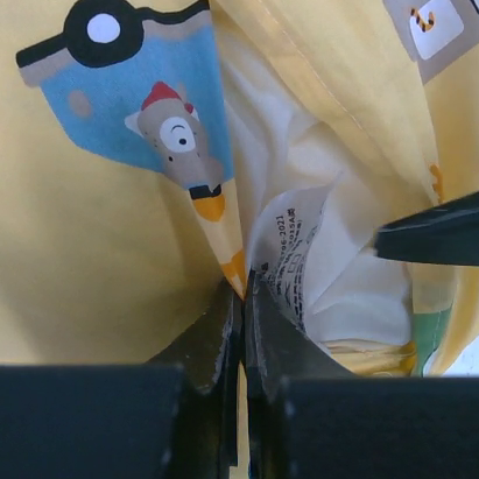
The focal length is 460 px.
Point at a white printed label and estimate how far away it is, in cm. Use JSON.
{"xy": [282, 234], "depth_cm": 13.5}
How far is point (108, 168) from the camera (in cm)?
11.6
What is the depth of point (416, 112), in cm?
14.4
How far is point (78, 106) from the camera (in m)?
0.111
